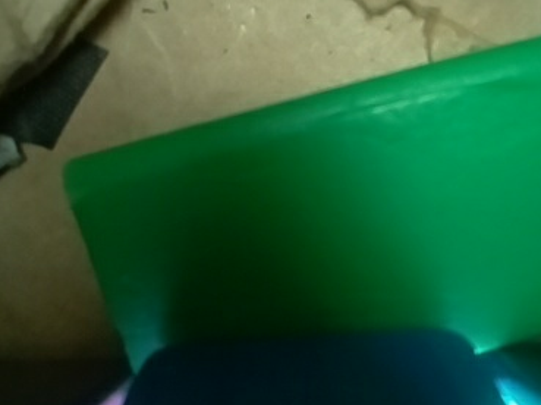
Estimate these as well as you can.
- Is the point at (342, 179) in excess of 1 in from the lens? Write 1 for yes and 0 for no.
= 1
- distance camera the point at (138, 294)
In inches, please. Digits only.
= 2
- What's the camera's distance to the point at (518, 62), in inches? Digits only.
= 2
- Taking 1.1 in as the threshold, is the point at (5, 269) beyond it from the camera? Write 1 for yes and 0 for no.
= 1
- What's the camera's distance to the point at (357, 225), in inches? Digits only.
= 2
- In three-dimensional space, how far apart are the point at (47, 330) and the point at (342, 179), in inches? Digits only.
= 2
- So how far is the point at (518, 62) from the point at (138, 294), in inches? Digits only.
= 2
